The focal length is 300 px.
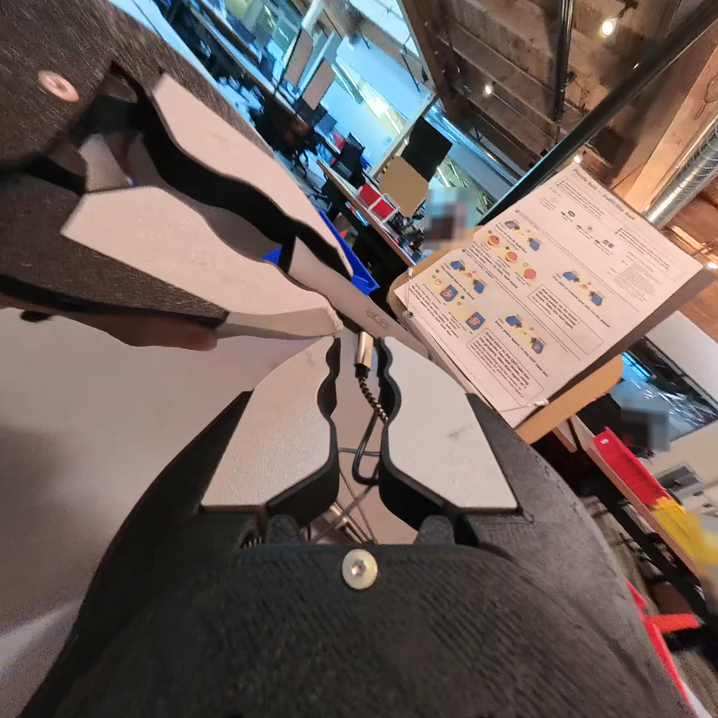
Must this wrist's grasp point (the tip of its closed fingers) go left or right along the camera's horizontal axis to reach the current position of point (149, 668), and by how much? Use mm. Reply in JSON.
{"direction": "left", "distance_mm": 28}

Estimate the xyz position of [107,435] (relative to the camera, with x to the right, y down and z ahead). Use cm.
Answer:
(-15.8, 4.8, 18.9)

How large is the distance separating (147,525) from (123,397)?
0.195 metres

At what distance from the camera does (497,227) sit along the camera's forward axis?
0.531m

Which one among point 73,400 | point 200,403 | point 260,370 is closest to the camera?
point 73,400

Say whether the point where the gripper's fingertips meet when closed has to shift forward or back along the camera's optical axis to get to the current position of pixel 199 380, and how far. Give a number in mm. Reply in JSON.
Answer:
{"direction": "forward", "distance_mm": 118}

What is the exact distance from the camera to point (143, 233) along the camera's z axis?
0.082 m

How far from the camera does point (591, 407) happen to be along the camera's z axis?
7.705ft

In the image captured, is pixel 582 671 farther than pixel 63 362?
No

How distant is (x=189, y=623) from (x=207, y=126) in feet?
0.439

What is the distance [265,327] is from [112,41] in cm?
9.1

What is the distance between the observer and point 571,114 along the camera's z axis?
173.22 inches

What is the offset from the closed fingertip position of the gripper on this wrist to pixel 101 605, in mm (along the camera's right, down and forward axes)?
(-42, 48, -96)

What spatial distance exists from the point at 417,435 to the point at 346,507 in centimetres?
23.5

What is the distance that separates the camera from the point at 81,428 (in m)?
0.182

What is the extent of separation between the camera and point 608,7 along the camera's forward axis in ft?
9.805

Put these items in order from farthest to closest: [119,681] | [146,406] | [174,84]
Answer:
[146,406] → [174,84] → [119,681]

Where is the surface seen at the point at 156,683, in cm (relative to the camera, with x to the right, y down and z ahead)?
(-2.6, 4.2, 3.9)

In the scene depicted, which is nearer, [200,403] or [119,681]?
[119,681]

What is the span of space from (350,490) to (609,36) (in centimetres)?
531.4

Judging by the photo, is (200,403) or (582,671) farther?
(200,403)

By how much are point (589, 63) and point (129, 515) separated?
5490 millimetres

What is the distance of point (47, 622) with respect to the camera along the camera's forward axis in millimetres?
129

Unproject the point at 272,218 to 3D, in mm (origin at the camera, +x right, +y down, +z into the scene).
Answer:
(-35, -56, 120)

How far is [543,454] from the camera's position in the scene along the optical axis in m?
1.761

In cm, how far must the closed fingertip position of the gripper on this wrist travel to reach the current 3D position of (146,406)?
17.4

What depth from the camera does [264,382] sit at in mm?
98
